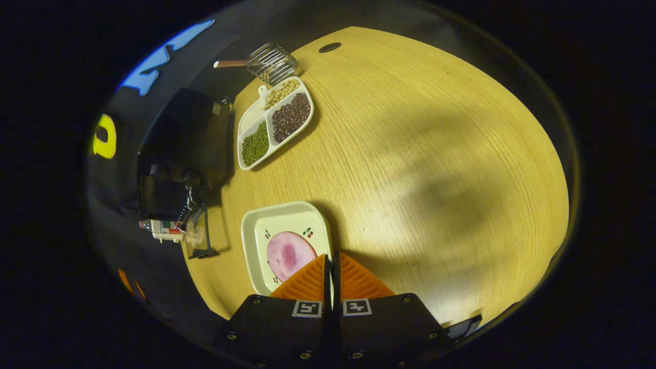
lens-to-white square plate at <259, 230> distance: 0.20 metres.
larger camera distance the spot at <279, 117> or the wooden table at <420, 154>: The spot at <279, 117>.
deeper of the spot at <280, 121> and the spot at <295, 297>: The spot at <280, 121>.
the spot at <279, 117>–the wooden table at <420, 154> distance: 0.19 metres.
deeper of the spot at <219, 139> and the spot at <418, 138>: The spot at <219, 139>.
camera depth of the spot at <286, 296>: 0.07 metres.
